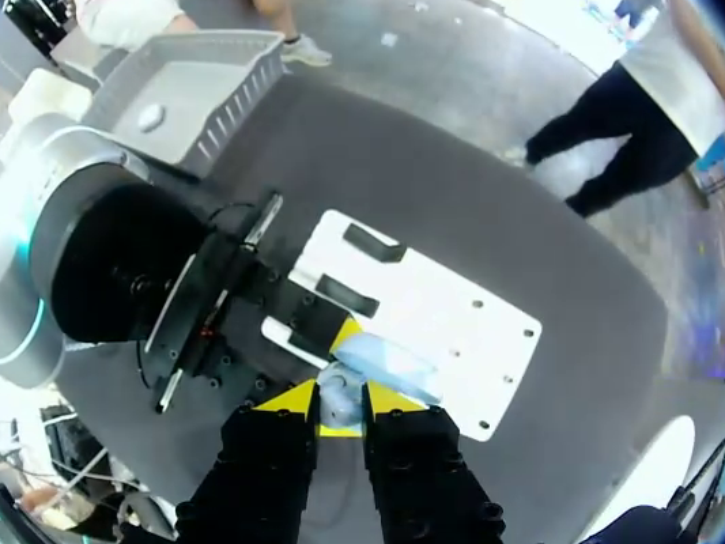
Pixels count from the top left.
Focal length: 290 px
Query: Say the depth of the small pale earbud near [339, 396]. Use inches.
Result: 4.1
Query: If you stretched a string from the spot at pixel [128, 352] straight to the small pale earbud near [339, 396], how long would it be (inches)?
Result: 14.3
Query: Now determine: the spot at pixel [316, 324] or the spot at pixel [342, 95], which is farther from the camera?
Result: spot at pixel [342, 95]
